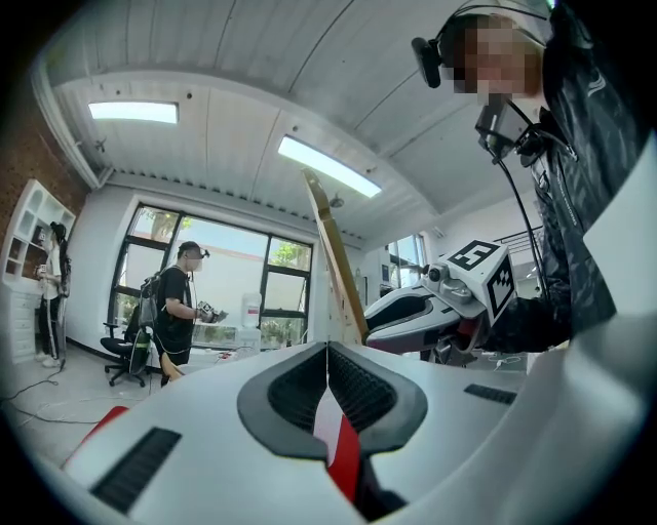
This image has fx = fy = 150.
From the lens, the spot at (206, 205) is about 2.19 meters away.
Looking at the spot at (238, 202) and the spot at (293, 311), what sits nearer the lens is the spot at (238, 202).
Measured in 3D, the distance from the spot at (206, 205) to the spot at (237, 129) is 1.52 meters.
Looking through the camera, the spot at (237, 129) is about 1.28 meters away.
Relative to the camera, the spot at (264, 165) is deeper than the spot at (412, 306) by 1.65 meters.
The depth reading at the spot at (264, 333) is 2.72 meters.
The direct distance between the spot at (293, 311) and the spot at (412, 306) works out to 3.19 meters.
